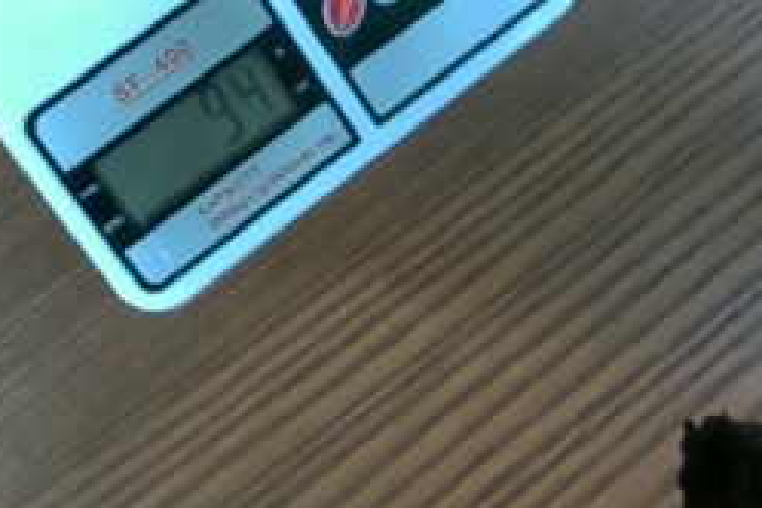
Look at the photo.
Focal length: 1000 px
Suppose the image is cut in two down the middle and only the right piece is saved. Is the display in the saved piece?
no
Which vertical rule-of-thirds line is the white scale at [209, 19] nearer to: right or left?
left
